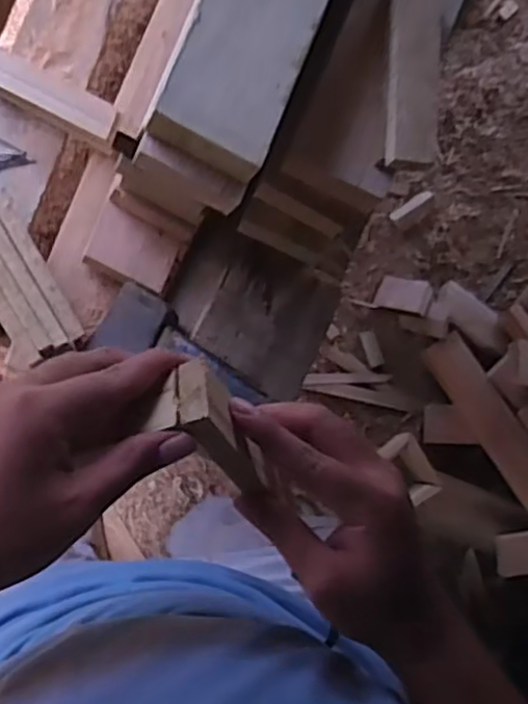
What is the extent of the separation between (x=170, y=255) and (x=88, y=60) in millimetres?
203

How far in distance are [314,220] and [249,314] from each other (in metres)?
0.106

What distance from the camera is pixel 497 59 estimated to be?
1.612m

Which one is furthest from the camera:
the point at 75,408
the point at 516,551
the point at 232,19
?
the point at 516,551

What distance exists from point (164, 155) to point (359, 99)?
0.163 metres

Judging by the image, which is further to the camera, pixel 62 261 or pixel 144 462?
pixel 62 261

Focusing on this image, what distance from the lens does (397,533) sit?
1.234 ft

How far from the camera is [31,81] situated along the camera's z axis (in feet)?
2.131

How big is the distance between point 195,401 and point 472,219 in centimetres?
134.9

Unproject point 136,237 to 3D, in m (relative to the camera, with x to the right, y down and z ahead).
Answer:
(-0.120, -0.104, 0.653)

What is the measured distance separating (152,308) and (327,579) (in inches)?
13.63

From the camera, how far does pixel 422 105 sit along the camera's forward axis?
542mm

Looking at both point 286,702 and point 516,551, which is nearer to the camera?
point 286,702

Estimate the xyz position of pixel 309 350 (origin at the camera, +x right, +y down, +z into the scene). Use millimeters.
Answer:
(41, 2, 689)

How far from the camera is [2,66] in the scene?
0.638 metres

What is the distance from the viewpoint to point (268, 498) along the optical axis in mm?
384

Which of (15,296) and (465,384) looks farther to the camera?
(465,384)

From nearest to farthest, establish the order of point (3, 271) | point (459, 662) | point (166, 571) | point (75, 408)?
1. point (75, 408)
2. point (459, 662)
3. point (166, 571)
4. point (3, 271)

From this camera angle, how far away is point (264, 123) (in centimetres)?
48.2

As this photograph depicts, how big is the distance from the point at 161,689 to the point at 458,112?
4.854ft

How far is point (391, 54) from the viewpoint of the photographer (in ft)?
1.832

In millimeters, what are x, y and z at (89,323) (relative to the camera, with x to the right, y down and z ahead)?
(-168, -26, 658)

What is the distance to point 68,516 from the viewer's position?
0.308 meters
